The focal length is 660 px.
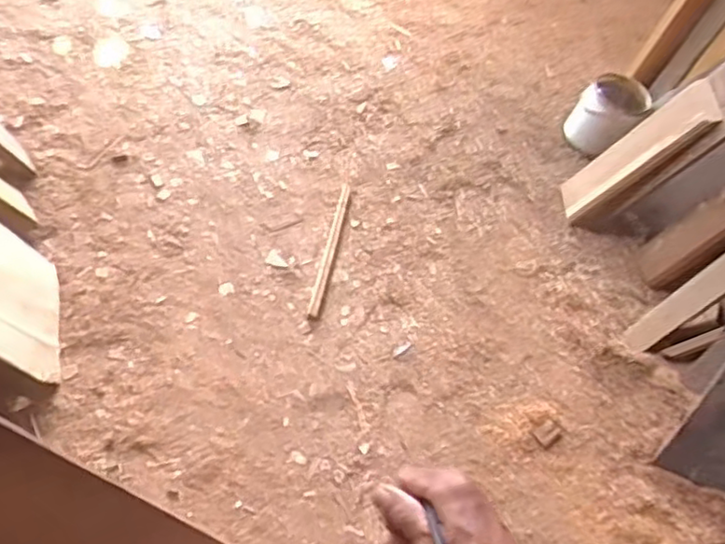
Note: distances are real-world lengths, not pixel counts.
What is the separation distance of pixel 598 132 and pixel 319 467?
1154mm

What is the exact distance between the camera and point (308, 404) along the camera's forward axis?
5.026 ft

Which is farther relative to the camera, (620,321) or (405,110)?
(405,110)

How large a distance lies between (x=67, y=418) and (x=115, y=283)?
1.157ft

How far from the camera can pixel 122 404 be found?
4.764ft

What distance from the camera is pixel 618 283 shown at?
1785 mm

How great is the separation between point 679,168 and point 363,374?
836mm

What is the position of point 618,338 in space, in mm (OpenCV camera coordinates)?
(620, 162, 1657)

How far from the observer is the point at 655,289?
5.727 feet

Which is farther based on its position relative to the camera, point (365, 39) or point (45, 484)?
point (365, 39)

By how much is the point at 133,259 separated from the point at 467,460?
3.118 ft

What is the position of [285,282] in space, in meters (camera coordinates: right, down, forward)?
(-0.203, 0.027, 1.709)

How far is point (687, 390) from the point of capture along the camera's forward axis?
5.147 feet

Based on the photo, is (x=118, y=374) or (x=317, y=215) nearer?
(x=118, y=374)

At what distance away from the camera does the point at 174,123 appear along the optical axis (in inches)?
75.27

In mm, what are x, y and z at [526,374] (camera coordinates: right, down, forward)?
(397, 250, 1639)

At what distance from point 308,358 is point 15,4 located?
1551 millimetres

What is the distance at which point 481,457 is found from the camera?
1.54 meters

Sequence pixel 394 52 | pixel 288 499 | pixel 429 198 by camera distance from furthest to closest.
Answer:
1. pixel 394 52
2. pixel 429 198
3. pixel 288 499

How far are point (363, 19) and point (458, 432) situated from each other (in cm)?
140.0

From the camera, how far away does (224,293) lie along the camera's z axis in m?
1.65

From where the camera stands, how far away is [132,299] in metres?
1.58

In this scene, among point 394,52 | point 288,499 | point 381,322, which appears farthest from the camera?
point 394,52
